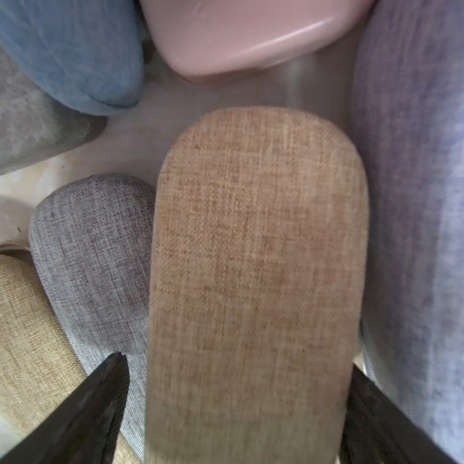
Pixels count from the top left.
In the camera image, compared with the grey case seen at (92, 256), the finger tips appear lower.
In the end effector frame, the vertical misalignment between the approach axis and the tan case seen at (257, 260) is 5.0 cm up.
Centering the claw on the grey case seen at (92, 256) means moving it 4.6 cm to the left and 3.7 cm up.
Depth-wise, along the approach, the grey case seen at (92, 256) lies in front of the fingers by 1.6 cm.
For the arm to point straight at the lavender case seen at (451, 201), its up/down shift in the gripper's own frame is 6.7 cm up.
